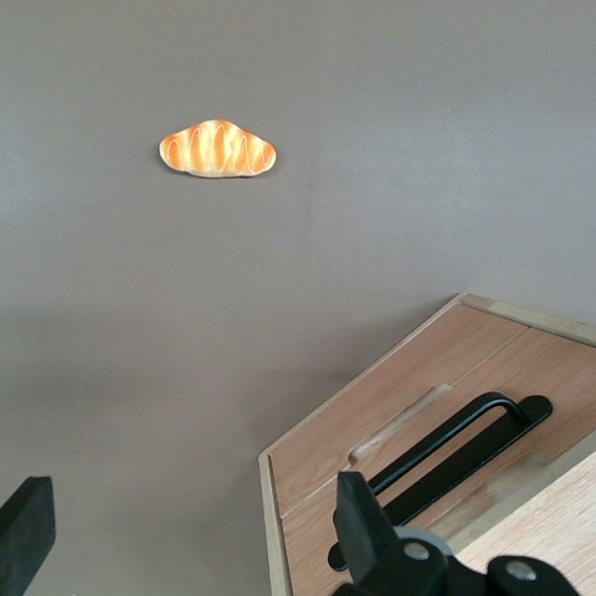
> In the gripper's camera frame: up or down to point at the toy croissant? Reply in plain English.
For the jaws to point directly at the toy croissant, the camera frame direction is up.
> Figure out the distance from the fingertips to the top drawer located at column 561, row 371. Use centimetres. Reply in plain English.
The distance from the fingertips to the top drawer is 34.1 centimetres.
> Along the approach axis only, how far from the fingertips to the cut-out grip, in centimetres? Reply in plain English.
The forward distance from the fingertips along the gripper's axis to the cut-out grip is 29.0 centimetres.
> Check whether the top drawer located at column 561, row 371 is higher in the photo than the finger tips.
Yes.
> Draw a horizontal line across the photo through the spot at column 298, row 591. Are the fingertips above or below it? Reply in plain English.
In the photo, the fingertips are above the spot at column 298, row 591.
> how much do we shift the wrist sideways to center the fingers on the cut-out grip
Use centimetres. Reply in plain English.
Centering the tool tip on the cut-out grip calls for a sideways translation of 18.0 centimetres right.
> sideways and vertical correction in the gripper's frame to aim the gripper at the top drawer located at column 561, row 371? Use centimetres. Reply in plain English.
The in-plane displacement from the gripper axis to the top drawer located at column 561, row 371 amounts to 27.2 centimetres right and 3.3 centimetres down.
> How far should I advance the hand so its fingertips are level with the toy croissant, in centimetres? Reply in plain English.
Along where the gripper points, the separation between its tips and the toy croissant is 41.9 centimetres.
